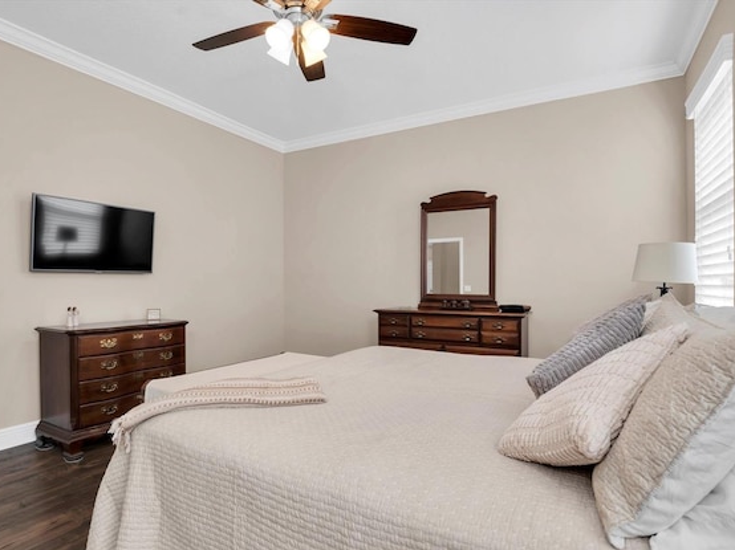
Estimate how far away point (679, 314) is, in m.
1.558
